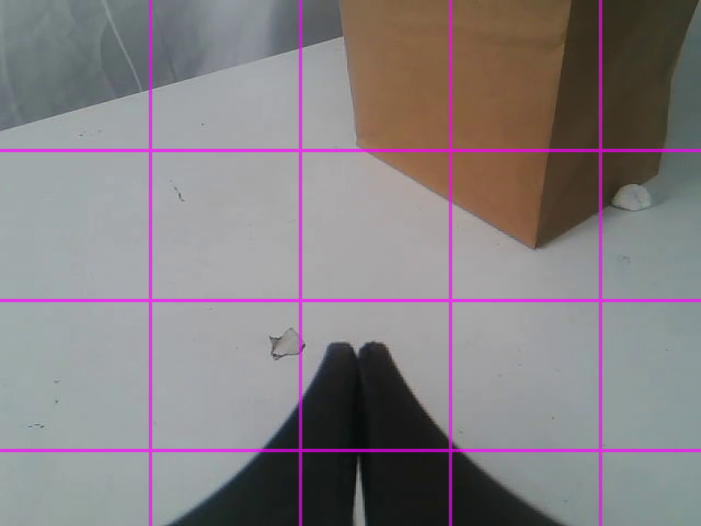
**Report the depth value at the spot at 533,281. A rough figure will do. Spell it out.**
thirty-four centimetres

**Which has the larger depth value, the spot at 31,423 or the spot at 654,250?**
the spot at 654,250

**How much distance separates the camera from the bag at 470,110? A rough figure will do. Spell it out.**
thirty-five centimetres

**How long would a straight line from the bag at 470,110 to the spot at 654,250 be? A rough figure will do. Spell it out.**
fifteen centimetres

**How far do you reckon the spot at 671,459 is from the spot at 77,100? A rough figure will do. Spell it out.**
seventy-seven centimetres

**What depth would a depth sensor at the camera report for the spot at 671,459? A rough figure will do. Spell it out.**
twenty-four centimetres

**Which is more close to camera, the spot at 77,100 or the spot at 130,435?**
the spot at 130,435

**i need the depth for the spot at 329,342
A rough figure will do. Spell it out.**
thirty-two centimetres

